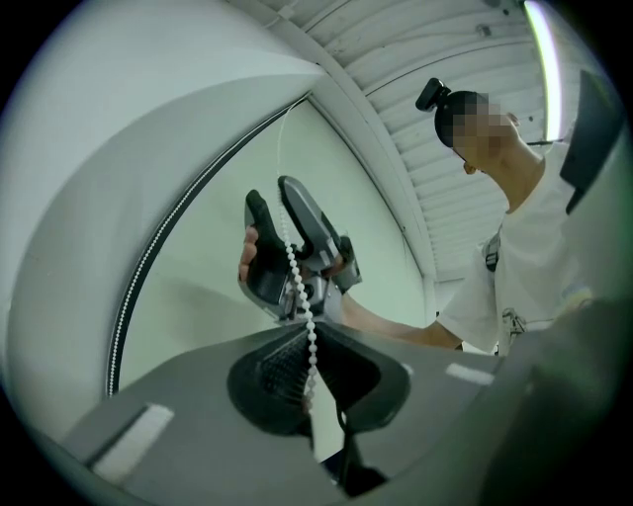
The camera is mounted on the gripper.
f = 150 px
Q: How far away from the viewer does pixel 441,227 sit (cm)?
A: Approx. 181.0 cm.
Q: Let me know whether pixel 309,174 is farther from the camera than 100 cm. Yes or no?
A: No.
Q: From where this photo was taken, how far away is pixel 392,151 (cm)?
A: Approx. 108.3 cm.
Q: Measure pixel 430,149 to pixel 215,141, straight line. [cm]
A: Approx. 171.1 cm.
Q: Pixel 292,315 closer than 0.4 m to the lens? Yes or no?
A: Yes.
